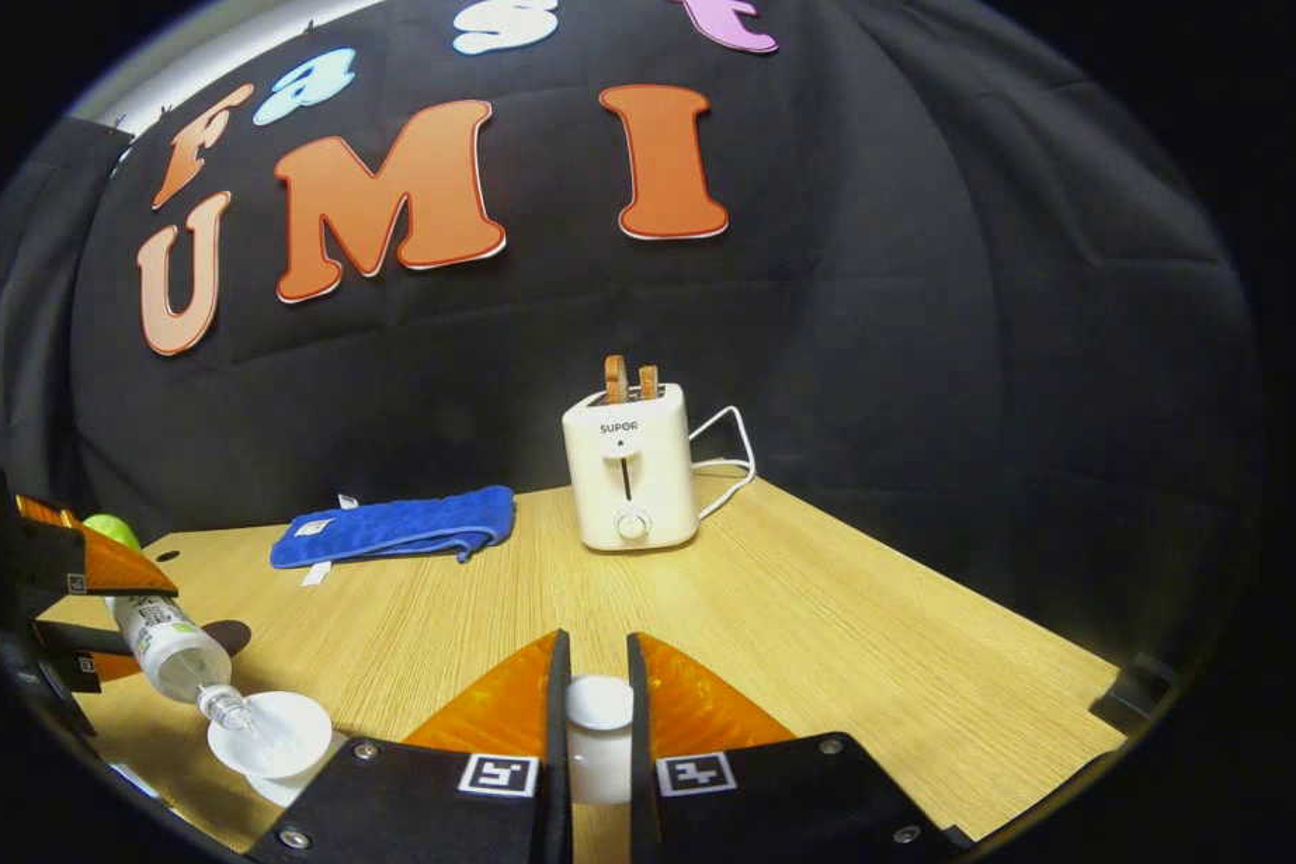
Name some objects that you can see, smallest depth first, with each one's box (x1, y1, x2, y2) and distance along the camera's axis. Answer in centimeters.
- white toaster: [562, 372, 699, 551], 42.7 cm
- orange letter: [275, 100, 505, 303], 52.7 cm
- blue cloth: [270, 486, 514, 569], 53.5 cm
- orange letter: [600, 84, 729, 239], 56.9 cm

